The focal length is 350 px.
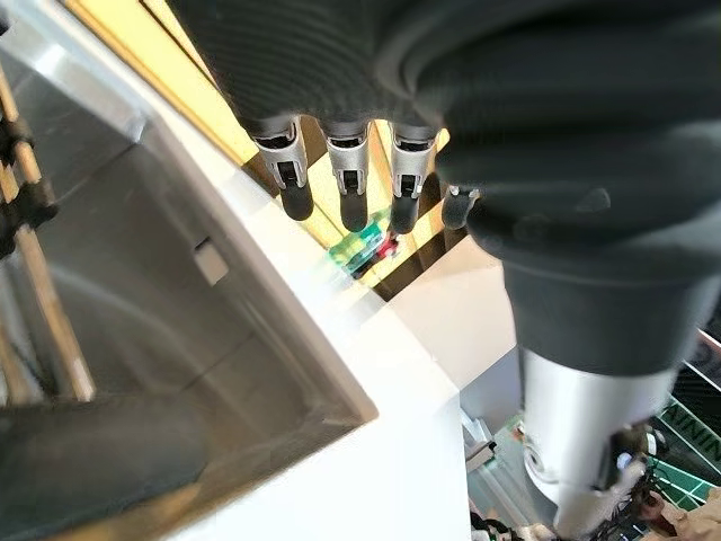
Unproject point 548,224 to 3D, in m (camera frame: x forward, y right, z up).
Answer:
(0.066, 0.033, 0.012)

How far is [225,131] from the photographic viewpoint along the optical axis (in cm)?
63.0

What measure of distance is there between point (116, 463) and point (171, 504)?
1.87 inches

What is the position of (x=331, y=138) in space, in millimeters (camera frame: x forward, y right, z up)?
(141, -15, 61)

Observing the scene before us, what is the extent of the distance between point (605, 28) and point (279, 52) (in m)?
0.057

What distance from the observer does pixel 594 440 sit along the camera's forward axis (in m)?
0.094

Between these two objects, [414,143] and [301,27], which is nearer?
[301,27]

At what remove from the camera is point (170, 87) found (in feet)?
1.744

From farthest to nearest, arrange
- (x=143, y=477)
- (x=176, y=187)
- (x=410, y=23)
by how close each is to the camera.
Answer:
(x=176, y=187) → (x=143, y=477) → (x=410, y=23)

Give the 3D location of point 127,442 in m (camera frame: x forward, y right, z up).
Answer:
(0.111, -0.075, -0.048)

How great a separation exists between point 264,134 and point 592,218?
95 millimetres

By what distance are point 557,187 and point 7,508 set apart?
12.5 centimetres

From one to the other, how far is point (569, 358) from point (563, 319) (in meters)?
0.012

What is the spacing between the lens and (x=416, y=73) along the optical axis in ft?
0.208

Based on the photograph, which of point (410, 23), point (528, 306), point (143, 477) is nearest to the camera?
point (410, 23)

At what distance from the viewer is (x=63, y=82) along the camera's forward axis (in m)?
0.319

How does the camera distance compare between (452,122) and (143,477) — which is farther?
(143,477)

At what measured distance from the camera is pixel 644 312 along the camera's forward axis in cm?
6.5

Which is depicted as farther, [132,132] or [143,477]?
[132,132]

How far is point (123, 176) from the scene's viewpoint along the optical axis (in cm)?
38.7

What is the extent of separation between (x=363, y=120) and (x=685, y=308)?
8.0 centimetres

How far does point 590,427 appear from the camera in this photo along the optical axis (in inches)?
3.57

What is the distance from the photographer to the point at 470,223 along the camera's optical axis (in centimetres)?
8.0
